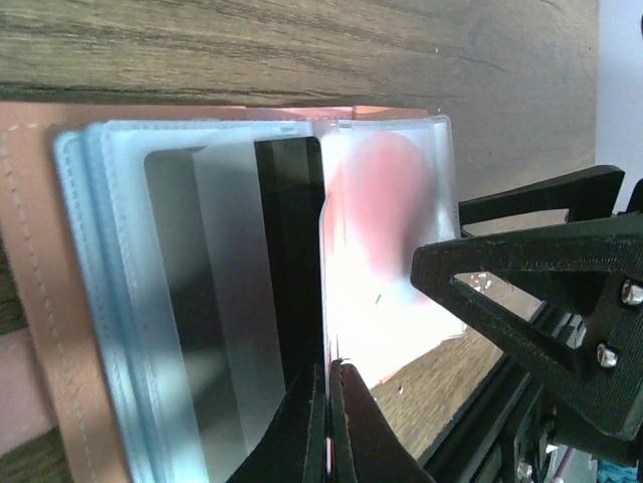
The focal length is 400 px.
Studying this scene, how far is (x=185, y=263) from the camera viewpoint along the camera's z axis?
97mm

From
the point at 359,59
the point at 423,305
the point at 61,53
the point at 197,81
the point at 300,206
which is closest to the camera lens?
the point at 61,53

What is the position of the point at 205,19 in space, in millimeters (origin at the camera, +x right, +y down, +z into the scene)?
(-31, -58, 101)

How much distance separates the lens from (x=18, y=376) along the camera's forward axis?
0.251 feet

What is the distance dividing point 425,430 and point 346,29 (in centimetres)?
19.0

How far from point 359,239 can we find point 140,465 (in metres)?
0.090

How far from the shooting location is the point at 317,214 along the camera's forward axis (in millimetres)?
126

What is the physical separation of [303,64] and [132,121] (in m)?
0.062

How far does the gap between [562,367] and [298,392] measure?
90 millimetres

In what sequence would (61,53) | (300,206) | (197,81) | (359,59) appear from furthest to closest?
(359,59)
(300,206)
(197,81)
(61,53)

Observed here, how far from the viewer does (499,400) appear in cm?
28.7

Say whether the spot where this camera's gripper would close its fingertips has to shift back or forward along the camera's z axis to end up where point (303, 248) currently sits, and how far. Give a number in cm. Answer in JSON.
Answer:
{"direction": "forward", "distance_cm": 2.8}

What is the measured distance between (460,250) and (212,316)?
0.082 m

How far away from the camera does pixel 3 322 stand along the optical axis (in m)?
0.074

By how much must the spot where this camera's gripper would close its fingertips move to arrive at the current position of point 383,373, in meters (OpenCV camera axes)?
(0.023, 0.018, 0.065)

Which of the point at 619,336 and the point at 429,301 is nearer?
the point at 619,336

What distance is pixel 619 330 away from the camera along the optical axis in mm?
111

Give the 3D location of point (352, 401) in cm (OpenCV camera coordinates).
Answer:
(0.5, 3.0, 7.4)

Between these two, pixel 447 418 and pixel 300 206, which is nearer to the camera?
pixel 300 206

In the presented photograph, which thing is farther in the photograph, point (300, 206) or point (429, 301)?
point (429, 301)

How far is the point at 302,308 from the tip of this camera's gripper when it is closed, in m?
0.033

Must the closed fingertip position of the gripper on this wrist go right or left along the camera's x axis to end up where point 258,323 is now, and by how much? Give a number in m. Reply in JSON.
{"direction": "left", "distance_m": 0.020}

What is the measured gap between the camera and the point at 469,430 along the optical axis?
10.08 inches

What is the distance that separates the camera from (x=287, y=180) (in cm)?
11.7

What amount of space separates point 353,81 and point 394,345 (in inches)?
4.12

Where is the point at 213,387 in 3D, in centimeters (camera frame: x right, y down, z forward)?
(-3.0, 3.8, 10.5)

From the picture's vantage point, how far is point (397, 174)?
149mm
